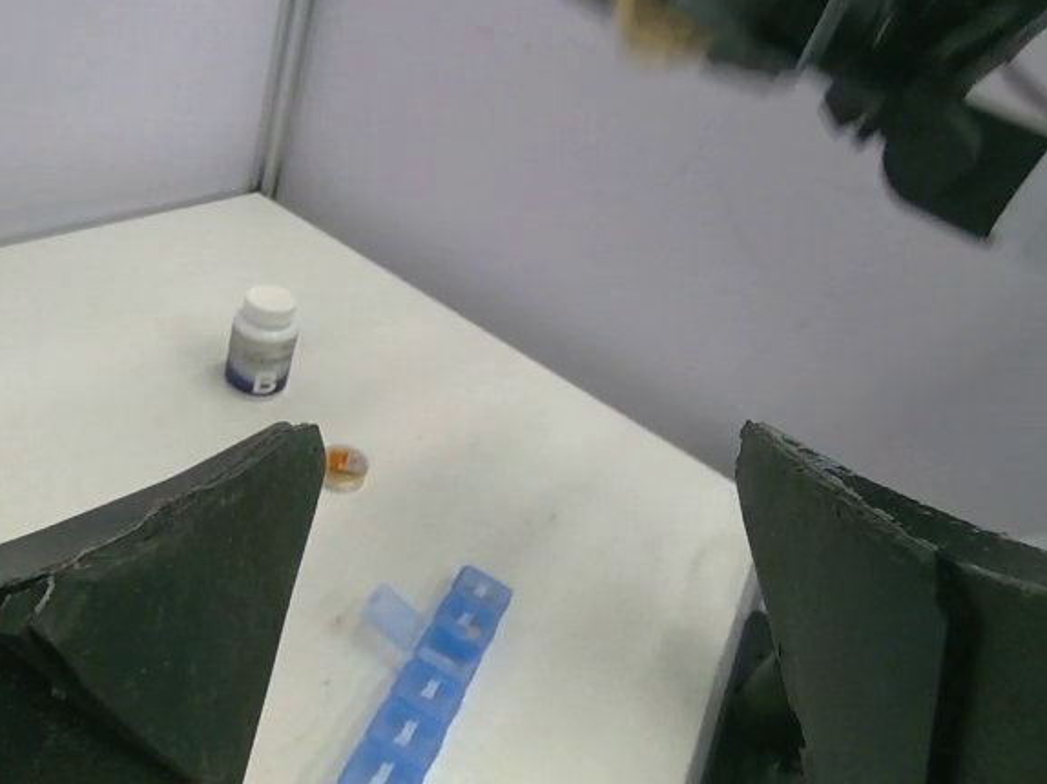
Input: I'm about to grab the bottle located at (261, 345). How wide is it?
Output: 1.9in
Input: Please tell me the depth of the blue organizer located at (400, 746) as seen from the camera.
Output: 15.0in
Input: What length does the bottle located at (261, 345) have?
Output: 3.5in
